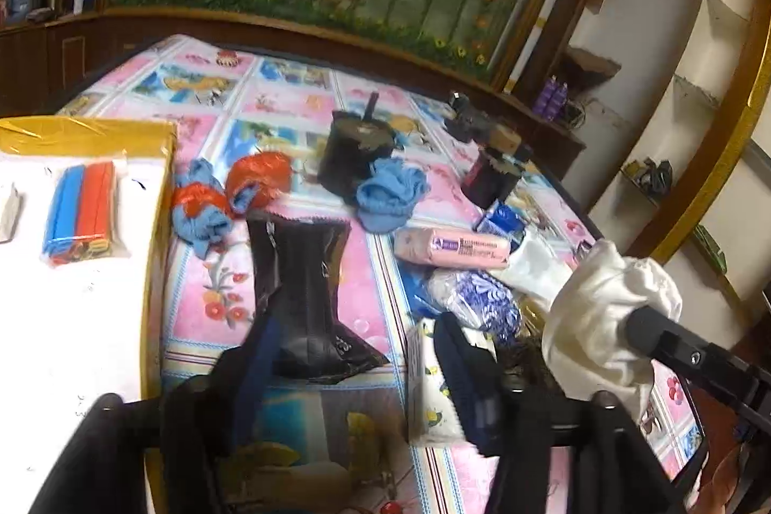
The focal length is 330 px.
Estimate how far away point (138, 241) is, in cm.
18.5
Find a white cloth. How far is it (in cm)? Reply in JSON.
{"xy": [537, 273], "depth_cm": 25.9}
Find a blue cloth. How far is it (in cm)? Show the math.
Position in the image: (388, 198)
Opposite edges: (364, 228), (407, 166)
Span in pixels = sqrt((407 - 364)^2 + (228 - 166)^2) = 75 px
True span: about 6.3 cm
Distance = focal length * true span / span in pixels = 330 * 6.3 / 75 = 27.7 cm
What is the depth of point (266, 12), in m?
1.081
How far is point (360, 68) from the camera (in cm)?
125.0
